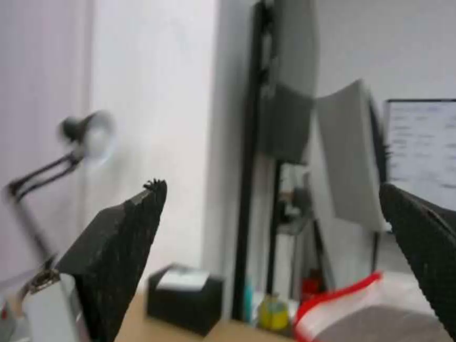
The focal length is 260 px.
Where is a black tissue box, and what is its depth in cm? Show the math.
Position in the image: (193, 310)
Opposite edges: (148, 284), (220, 310)
Apparent size = sqrt((220 - 148)**2 + (310 - 284)**2) = 77 px
Physical size ~ 22.3 cm
Distance from the camera = focal length * physical size / apparent size = 260 * 22.3 / 77 = 75.3 cm
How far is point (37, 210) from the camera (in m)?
0.99
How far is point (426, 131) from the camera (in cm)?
230.1
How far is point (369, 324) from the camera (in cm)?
29.6
